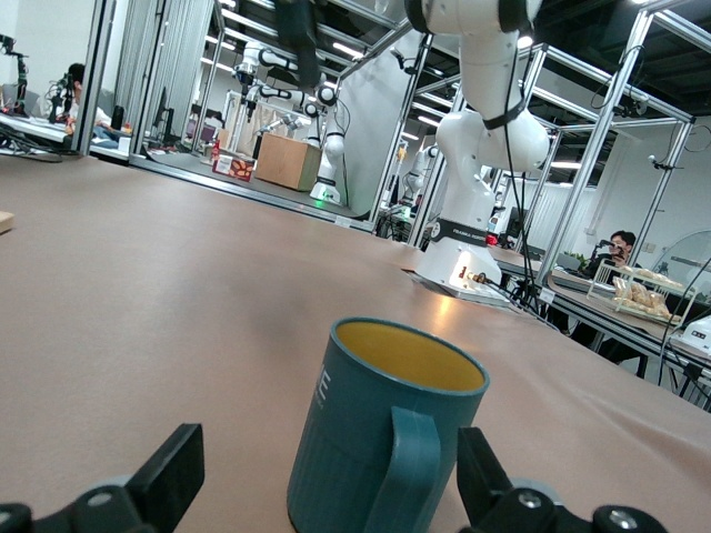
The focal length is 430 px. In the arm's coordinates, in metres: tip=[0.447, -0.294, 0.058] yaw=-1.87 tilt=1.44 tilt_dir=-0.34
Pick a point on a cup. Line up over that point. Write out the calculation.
Cup: at (396, 393)
Spot straight below the gripper: below the image
Offset right in the image ≈ 0.021 m
Offset up in the image ≈ 0.012 m
Image right, in the arm's axes = (cos(yaw), sin(yaw)) = (cos(-1.87), sin(-1.87)) = (-0.295, -0.956)
Image up, in the arm's axes = (-sin(yaw), cos(yaw)) = (0.956, -0.295)
Move = offset right * image right + offset up * image up = 0.021 * (-0.295, -0.956) + 0.012 * (0.956, -0.295) = (0.005, -0.024) m
Goal = tip + move = (0.447, -0.294) + (0.005, -0.024) = (0.452, -0.318) m
Distance to move = sqrt(0.005^2 + (-0.024)^2) = 0.025 m
Lined up to begin with (within 0.02 m)? 0.025 >= 0.02, so no
